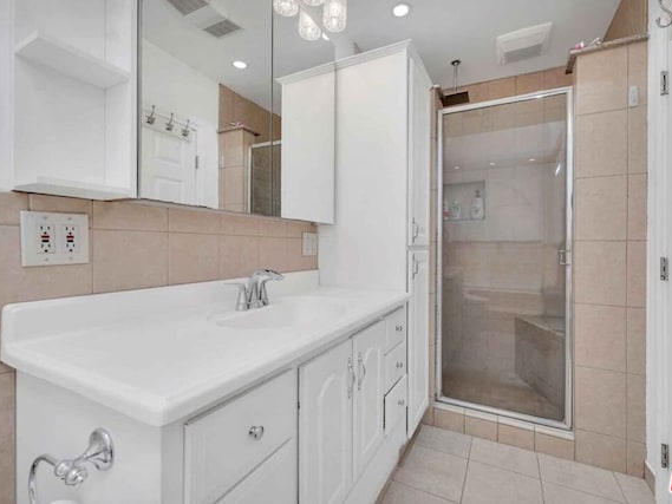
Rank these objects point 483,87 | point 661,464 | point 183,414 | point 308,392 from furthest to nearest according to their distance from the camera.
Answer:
point 483,87, point 661,464, point 308,392, point 183,414

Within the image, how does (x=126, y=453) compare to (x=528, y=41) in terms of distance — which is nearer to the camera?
(x=126, y=453)

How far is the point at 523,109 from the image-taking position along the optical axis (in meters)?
1.99

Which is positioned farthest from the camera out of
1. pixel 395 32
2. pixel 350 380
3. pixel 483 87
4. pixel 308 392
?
pixel 483 87

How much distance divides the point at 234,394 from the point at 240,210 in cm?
79

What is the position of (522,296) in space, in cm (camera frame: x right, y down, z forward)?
(120, 29, 209)

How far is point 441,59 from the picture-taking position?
2.28 m

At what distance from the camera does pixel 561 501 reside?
54.3 inches

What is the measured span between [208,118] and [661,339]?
1.97 m

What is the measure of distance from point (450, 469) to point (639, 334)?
1083 millimetres

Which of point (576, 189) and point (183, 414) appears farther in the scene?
point (576, 189)

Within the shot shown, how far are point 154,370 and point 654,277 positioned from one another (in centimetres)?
188

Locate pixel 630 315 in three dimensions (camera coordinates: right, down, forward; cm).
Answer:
(137, 30, 150)

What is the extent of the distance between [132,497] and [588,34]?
291 centimetres

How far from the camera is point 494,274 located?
217 cm

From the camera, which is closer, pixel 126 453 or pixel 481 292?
pixel 126 453

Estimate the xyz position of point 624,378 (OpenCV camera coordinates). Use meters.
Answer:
(1.36, 0.59, 1.51)

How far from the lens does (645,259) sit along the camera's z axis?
146cm

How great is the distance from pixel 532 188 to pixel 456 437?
5.10ft

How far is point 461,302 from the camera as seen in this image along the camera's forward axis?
2207mm

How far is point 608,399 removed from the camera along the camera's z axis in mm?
1546

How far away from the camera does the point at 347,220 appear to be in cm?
169

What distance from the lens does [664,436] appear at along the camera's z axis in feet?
4.27
